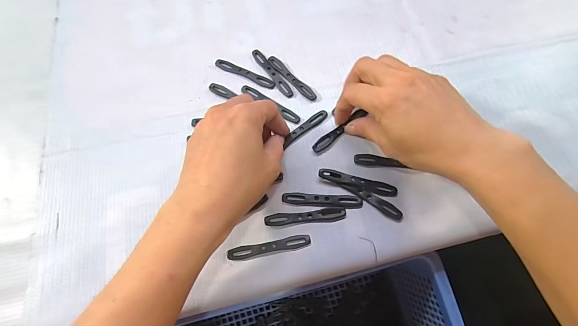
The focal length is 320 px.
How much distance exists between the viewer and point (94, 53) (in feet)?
1.141

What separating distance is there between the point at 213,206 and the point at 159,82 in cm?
19.5

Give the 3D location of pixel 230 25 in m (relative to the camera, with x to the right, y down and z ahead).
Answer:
(-0.065, -0.152, 0.354)

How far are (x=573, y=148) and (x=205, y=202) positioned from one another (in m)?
0.321

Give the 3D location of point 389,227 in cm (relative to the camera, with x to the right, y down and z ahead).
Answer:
(8.5, 5.4, 27.0)

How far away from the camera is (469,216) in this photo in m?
0.271

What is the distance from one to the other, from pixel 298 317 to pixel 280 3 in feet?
1.200

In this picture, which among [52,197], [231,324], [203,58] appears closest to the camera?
[52,197]

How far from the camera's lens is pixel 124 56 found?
1.137 ft

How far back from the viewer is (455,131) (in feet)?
0.702

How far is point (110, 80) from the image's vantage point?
1.101 feet

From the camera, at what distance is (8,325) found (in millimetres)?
249

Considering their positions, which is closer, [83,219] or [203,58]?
[83,219]

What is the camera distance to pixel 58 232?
0.915 feet

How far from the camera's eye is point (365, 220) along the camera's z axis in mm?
273

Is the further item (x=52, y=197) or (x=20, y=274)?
(x=52, y=197)

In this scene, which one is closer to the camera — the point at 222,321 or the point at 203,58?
the point at 203,58

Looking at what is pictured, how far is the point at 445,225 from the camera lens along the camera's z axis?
0.886 feet

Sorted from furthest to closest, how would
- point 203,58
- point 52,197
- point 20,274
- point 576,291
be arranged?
1. point 203,58
2. point 52,197
3. point 20,274
4. point 576,291

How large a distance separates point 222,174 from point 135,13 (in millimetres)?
279

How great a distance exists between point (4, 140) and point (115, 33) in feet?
0.505

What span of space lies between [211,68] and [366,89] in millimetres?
170

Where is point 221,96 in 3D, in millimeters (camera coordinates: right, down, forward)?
(-69, -67, 324)
